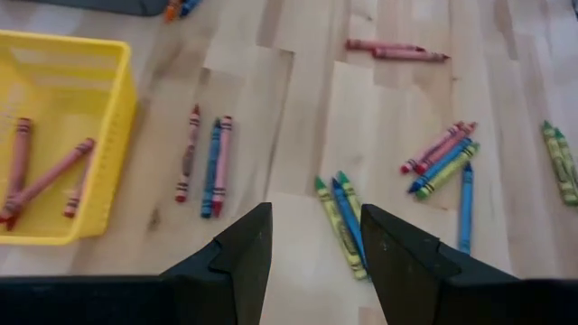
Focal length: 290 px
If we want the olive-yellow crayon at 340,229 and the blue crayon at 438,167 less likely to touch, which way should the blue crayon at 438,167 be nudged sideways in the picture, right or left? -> right
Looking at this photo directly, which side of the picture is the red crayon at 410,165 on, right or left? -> right
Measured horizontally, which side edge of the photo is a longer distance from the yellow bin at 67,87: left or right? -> right
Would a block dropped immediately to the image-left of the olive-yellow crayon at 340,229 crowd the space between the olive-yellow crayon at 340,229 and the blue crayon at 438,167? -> no
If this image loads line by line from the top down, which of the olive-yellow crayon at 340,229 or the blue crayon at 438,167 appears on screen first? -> the blue crayon
